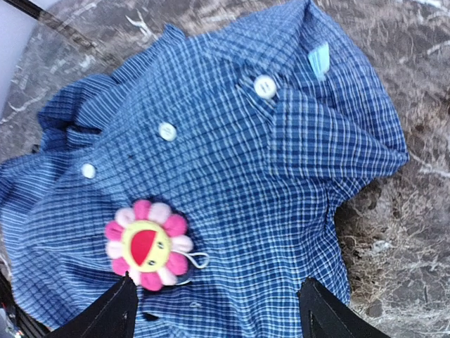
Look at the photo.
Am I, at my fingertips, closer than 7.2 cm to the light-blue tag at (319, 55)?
No

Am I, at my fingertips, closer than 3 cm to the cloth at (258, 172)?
No

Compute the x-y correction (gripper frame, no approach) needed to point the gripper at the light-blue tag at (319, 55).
6.7 cm right and 9.6 cm up

